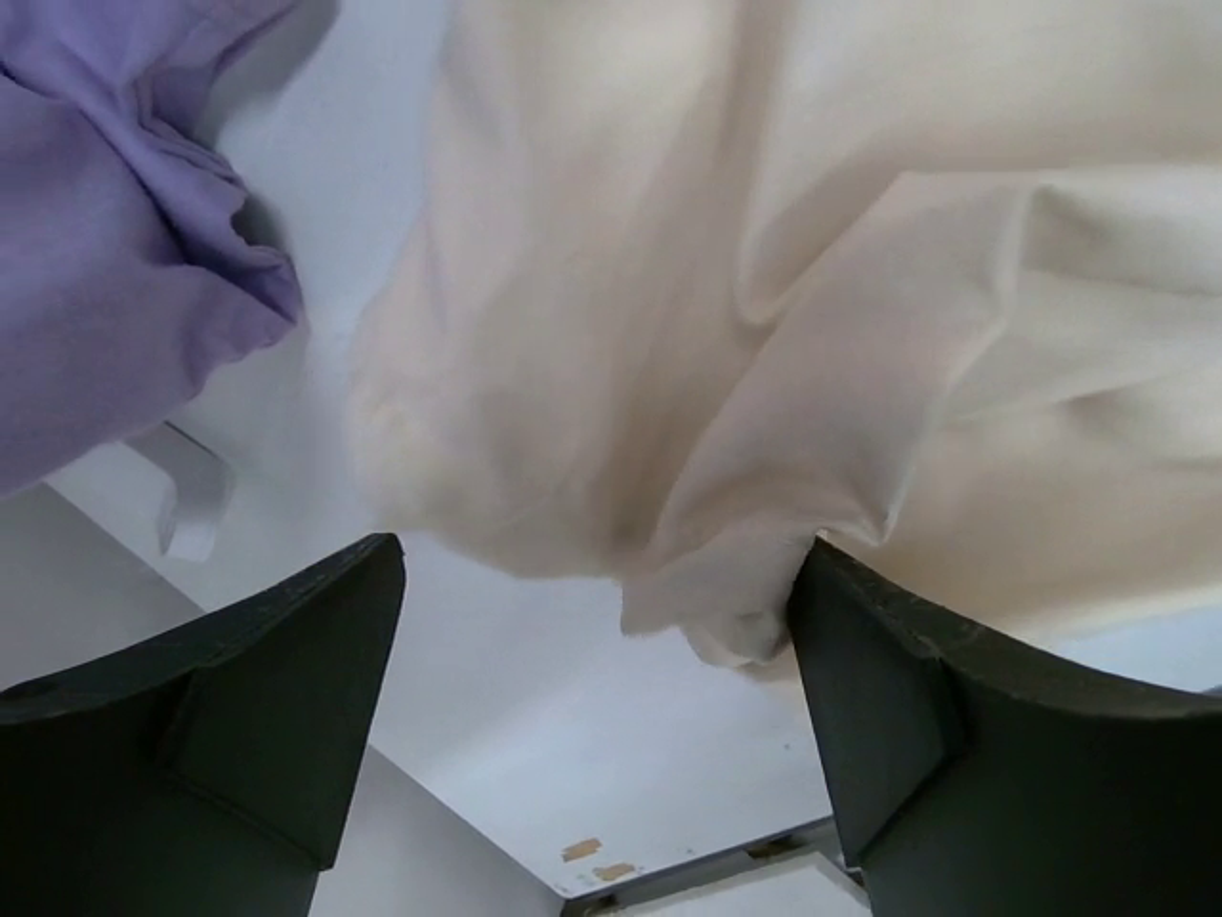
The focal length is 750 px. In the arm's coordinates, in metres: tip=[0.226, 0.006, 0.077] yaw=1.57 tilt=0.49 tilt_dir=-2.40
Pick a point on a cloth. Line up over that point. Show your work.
Cloth: at (802, 287)
Spot straight below the gripper: (654, 446)
Gap right in the picture ≈ 0.031 m
Gap up in the picture ≈ 0.043 m
Picture right, in the arm's axes = (cos(yaw), sin(yaw)) = (cos(1.57), sin(1.57)) = (0.001, 1.000)
Picture up, in the arm's axes = (-sin(yaw), cos(yaw)) = (-1.000, 0.001)
Move = gap right · picture right + gap up · picture up = 0.031 · (0.001, 1.000) + 0.043 · (-1.000, 0.001) = (-0.043, 0.031) m
Goal = tip + move = (0.226, 0.006) + (-0.043, 0.031) = (0.183, 0.037) m
Length of the move = √((-0.043)² + 0.031²) = 0.053 m
Already lined up (within 0.02 m)? 0.053 ≥ 0.02, so no
